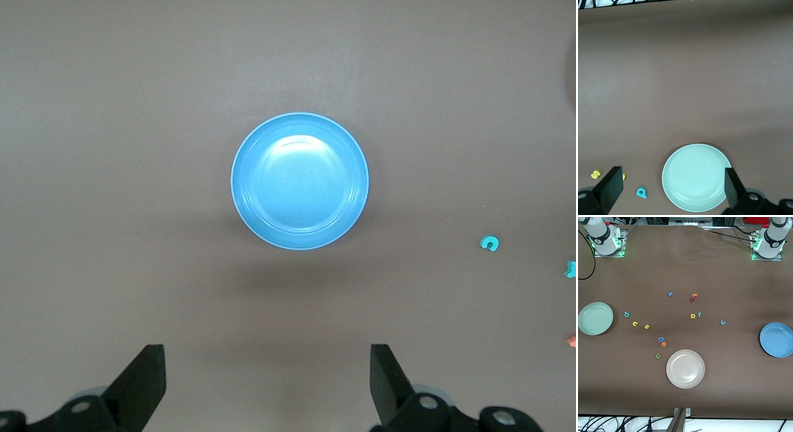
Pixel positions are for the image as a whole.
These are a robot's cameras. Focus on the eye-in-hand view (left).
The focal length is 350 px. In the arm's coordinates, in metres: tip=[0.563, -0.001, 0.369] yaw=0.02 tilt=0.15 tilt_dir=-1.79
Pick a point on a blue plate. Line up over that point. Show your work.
Blue plate: pixel (299, 180)
Where the gripper would land: (292, 205)
Gap right in the image ≈ 0.011 m
Gap up in the image ≈ 0.037 m
Image right, in the arm's axes = (cos(yaw), sin(yaw)) = (cos(0.02), sin(0.02)) = (1.000, 0.020)
Image up, in the arm's axes = (-sin(yaw), cos(yaw)) = (-0.020, 1.000)
Move = gap right * image right + gap up * image up = 0.011 * (1.000, 0.020) + 0.037 * (-0.020, 1.000) = (0.010, 0.037) m
Goal = tip + move = (0.563, -0.001) + (0.010, 0.037) = (0.573, 0.036) m
Length of the move = sqrt(0.010^2 + 0.037^2) = 0.038 m
Lined up before the move (within 0.02 m)? 0.038 >= 0.02, so no
